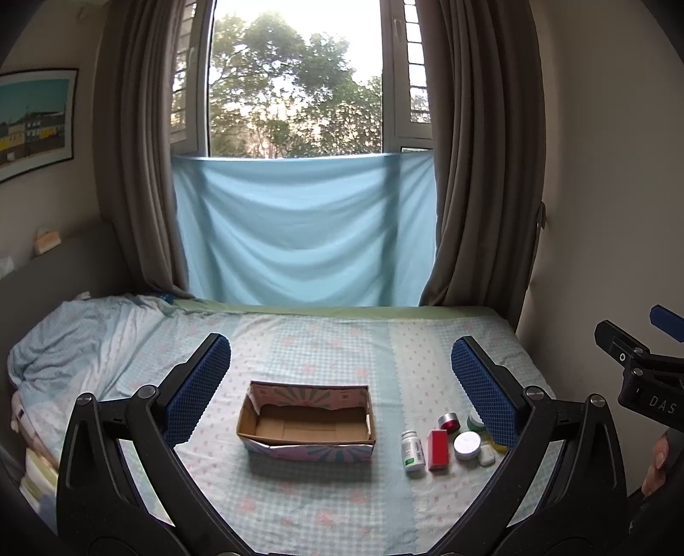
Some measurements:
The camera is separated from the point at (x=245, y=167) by 108.3 cm.
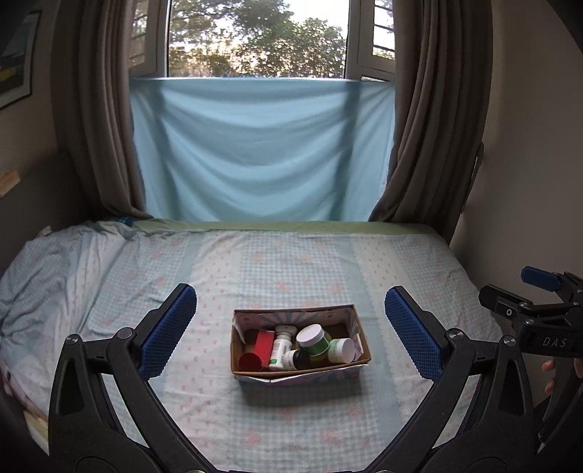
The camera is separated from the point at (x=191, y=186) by 108.3 cm.
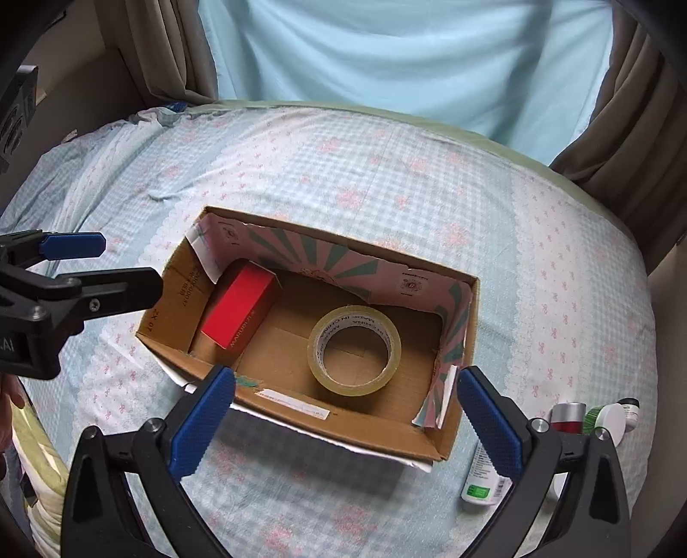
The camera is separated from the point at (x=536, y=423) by 6.2 cm.
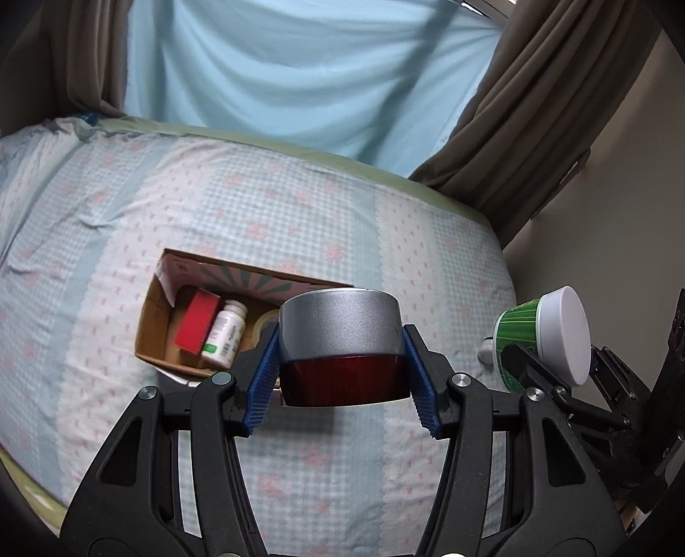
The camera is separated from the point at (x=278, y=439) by 33.7 cm.
